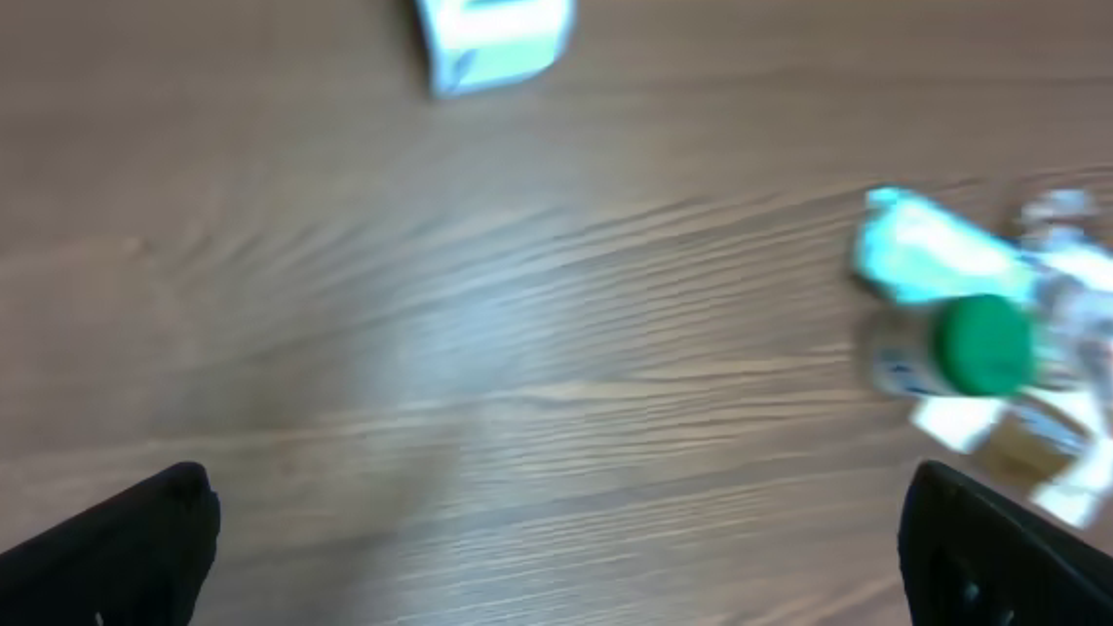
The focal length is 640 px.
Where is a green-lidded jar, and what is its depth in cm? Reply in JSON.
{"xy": [948, 346], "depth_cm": 39.2}
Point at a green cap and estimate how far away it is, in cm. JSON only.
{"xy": [983, 326], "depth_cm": 39.6}
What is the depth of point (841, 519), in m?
0.444
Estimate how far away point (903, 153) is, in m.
0.516
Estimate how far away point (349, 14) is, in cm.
43.7
